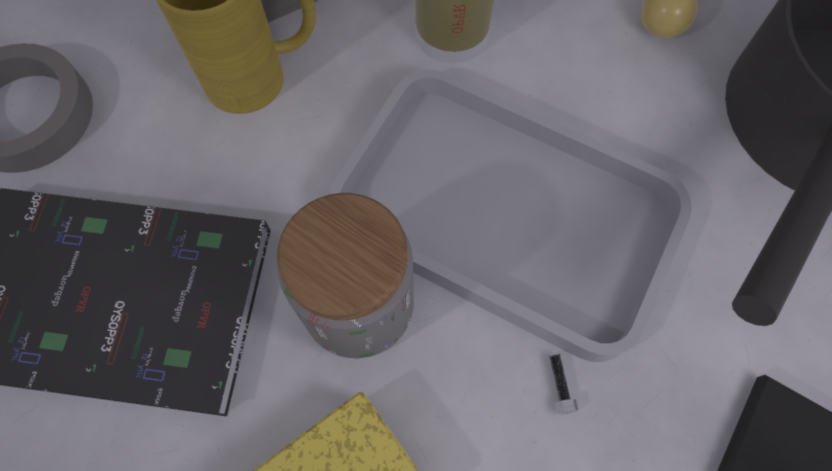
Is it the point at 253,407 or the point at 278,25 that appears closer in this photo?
the point at 253,407

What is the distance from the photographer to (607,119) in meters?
0.504

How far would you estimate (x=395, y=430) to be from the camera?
0.415m

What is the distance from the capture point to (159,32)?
1.755 feet

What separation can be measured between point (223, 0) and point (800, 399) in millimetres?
488

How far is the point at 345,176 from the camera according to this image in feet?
1.501

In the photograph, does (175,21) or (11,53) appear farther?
(11,53)

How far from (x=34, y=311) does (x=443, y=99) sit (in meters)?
0.331

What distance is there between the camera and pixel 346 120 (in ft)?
1.650

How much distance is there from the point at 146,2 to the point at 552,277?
41.5cm

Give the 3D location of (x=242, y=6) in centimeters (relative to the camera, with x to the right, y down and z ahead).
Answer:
(-11.3, -15.0, 41.4)

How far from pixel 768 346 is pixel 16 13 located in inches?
25.70

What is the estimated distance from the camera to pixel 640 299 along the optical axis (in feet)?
1.425

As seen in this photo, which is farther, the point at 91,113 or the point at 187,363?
the point at 91,113

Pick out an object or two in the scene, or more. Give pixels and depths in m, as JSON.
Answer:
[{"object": "bolt", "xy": [561, 388], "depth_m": 0.416}, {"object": "jar", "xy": [347, 274], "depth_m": 0.339}]

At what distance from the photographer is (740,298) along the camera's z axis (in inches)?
12.87

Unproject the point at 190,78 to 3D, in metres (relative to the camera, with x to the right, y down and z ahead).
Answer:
(-0.184, -0.129, 0.518)

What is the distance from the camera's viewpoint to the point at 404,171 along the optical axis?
0.483m
